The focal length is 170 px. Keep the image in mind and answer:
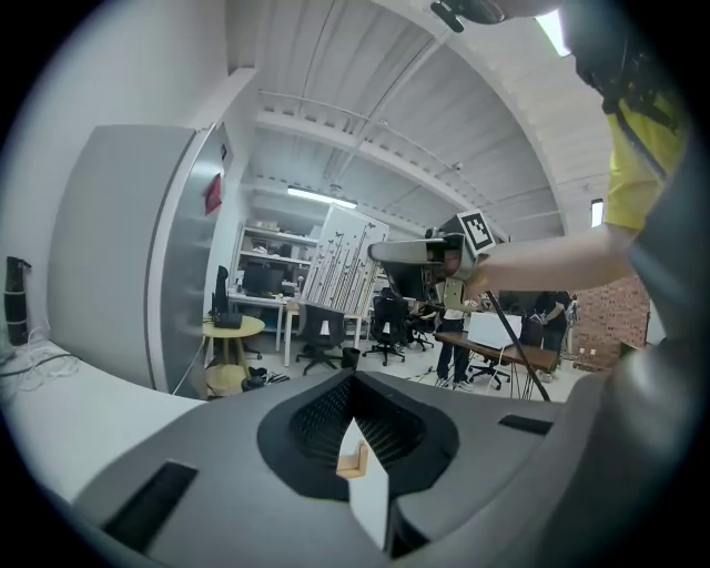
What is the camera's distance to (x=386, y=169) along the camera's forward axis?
85.73 inches

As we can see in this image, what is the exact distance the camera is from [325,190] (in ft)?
9.763

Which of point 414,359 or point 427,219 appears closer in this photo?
point 414,359

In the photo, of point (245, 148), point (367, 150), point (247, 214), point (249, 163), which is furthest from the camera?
point (247, 214)

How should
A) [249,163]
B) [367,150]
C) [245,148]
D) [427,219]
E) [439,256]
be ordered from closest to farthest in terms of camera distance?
[439,256] → [245,148] → [367,150] → [249,163] → [427,219]

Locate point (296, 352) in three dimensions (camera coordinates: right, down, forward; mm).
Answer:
(-851, 989, 2258)

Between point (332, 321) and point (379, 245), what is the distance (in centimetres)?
168.7

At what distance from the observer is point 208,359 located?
1265mm

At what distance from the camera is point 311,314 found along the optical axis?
177.1 cm

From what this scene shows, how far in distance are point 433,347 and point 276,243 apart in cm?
398.2

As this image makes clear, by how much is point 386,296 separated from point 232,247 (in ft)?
8.171

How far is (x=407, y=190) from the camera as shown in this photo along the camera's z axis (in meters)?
2.632

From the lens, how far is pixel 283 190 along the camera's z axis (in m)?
2.732

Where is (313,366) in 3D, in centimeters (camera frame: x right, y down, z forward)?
(-52.5, 103.1, 193.5)

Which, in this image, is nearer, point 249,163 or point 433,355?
point 249,163

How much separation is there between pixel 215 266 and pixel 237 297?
75.0cm

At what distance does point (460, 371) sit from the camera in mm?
1753

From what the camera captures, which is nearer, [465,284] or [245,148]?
[465,284]

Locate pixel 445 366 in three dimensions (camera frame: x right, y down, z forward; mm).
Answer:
(1190, 1096, 1937)

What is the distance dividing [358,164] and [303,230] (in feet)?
7.849

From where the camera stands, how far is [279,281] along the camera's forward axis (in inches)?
97.94

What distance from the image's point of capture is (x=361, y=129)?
5.017ft

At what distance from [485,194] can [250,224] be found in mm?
3927
